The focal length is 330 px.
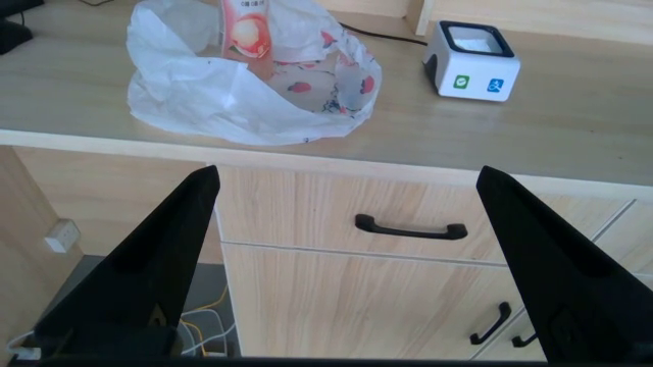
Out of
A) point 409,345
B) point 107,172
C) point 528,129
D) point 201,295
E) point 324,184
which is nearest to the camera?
point 324,184

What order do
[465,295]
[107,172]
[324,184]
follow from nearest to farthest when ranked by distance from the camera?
[324,184], [465,295], [107,172]

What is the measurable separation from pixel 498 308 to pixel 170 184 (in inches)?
35.43

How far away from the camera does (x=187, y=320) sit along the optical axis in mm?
1127

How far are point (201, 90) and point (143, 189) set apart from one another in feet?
2.935

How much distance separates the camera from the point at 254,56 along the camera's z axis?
1.293ft

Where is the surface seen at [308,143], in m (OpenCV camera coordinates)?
(-0.019, -0.048, 0.328)

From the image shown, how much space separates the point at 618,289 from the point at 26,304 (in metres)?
1.439

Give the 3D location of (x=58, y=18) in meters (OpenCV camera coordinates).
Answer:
(-0.433, -0.280, 0.530)

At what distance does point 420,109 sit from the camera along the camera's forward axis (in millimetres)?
407

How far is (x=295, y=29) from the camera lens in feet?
1.544

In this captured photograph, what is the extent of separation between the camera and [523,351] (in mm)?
580

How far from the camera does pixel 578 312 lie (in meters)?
0.079

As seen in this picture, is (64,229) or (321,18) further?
(64,229)

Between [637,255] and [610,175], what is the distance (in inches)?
5.18

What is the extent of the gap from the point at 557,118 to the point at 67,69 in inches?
24.51

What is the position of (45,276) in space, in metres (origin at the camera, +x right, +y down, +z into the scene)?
(-0.933, 0.277, 1.094)

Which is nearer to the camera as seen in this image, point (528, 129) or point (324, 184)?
point (324, 184)

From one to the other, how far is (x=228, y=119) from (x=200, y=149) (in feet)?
0.166

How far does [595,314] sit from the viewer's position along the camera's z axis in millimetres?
74

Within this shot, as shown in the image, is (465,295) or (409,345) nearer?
(465,295)

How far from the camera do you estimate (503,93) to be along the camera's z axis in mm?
433

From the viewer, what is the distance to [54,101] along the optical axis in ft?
1.161
